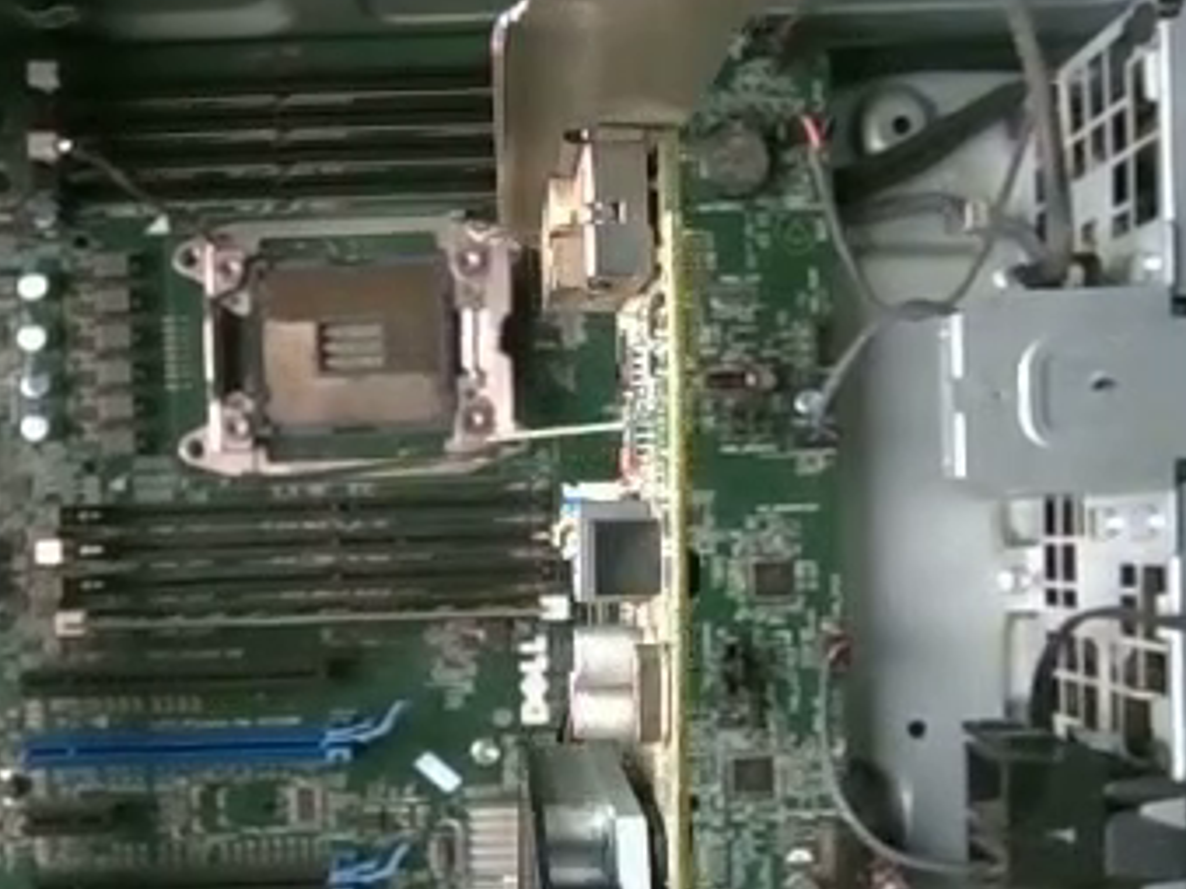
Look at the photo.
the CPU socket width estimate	8.6 centimetres
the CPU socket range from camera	40.5 centimetres
